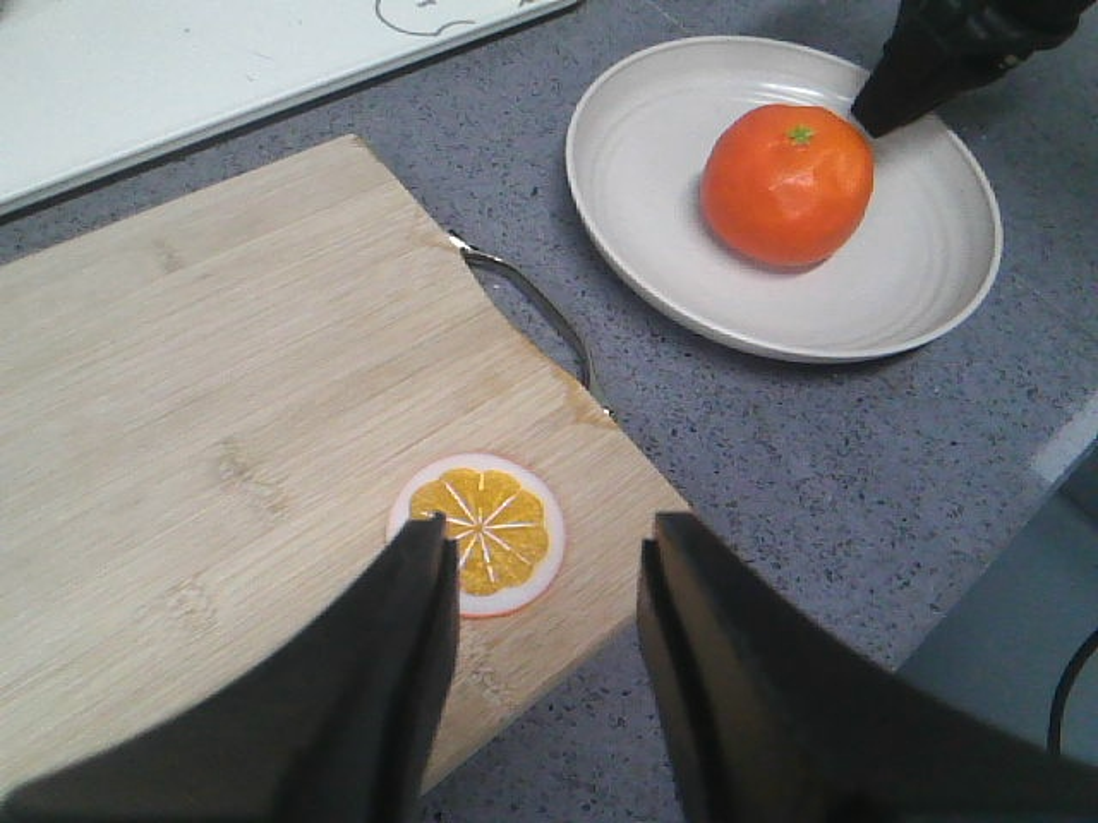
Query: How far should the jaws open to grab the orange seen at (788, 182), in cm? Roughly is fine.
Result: 7 centimeters, roughly.
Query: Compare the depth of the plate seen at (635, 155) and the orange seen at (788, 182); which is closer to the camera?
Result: The orange sits closer.
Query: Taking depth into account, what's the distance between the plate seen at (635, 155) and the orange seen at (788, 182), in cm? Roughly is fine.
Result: Close to 9 centimeters.
